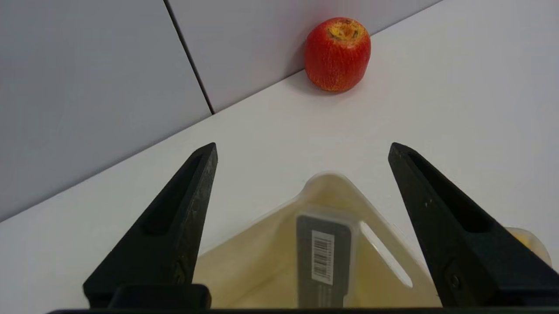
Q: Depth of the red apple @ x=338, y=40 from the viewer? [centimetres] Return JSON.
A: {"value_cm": 30}
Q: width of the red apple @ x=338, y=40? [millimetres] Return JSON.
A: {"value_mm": 73}
